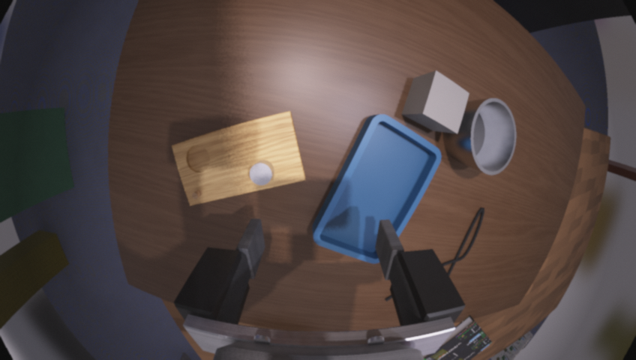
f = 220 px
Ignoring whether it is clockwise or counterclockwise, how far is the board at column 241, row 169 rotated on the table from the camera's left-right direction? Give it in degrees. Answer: 12°
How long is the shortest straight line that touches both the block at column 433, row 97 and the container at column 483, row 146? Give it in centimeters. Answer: 0.5 centimetres
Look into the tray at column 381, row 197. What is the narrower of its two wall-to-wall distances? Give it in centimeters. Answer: 5.2 centimetres
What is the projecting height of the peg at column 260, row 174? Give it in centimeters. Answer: 1.2 centimetres
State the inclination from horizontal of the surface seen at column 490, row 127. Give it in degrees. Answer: 85°
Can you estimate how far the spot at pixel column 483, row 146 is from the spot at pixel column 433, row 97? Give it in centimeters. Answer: 8.6 centimetres
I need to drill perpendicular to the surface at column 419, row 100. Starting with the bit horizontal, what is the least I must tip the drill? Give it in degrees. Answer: 0°
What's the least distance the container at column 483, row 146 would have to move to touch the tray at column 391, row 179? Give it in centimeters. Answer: 1.3 centimetres
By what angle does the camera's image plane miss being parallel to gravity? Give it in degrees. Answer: 75°
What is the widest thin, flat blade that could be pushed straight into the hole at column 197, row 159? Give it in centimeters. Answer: 1.9 centimetres
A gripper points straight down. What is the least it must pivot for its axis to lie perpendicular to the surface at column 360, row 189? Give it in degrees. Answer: 0°
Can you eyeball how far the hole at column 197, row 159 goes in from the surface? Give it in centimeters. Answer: 0.3 centimetres
